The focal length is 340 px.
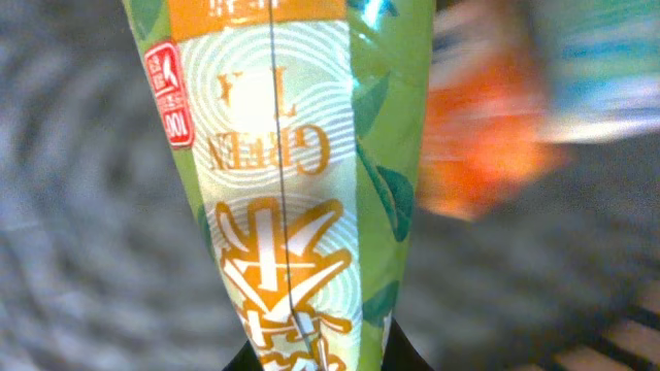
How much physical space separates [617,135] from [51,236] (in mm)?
273

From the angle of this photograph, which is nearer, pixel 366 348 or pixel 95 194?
pixel 366 348

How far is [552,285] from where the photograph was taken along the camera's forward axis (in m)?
0.185

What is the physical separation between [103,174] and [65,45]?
0.053 metres

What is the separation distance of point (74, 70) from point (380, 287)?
0.150 m

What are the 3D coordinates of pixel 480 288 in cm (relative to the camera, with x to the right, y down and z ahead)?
(8.1, 5.5, 17.9)

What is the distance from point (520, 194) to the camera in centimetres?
17.2

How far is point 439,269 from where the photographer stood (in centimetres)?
17.4

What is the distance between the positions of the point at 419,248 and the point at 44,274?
6.91 inches

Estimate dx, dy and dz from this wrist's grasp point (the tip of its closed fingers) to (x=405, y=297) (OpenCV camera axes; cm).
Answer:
(4.0, 2.4, 7.9)

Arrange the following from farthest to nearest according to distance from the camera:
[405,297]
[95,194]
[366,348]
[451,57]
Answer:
1. [405,297]
2. [95,194]
3. [451,57]
4. [366,348]

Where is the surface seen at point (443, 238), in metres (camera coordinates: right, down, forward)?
(0.058, 0.027, 0.171)

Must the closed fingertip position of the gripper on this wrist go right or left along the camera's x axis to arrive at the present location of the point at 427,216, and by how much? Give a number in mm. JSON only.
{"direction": "right", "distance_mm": 50}

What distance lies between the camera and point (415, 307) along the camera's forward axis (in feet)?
0.577

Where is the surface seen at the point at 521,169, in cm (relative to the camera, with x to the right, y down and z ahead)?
(7.8, -0.7, 13.6)

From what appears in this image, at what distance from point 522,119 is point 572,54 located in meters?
0.035

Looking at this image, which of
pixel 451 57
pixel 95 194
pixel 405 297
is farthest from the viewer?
pixel 405 297

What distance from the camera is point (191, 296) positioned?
0.522 feet

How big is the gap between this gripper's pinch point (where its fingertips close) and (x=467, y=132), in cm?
8.5

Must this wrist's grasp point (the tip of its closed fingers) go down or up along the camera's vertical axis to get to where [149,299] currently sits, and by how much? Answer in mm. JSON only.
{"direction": "down", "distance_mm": 20}

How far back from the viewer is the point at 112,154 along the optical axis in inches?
5.67

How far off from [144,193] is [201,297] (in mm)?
56

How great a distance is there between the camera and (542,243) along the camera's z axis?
0.179 meters

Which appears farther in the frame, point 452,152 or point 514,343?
point 514,343

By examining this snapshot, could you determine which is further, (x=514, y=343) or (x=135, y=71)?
(x=514, y=343)

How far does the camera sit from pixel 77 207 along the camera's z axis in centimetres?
14.6

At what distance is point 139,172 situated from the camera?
0.147 m
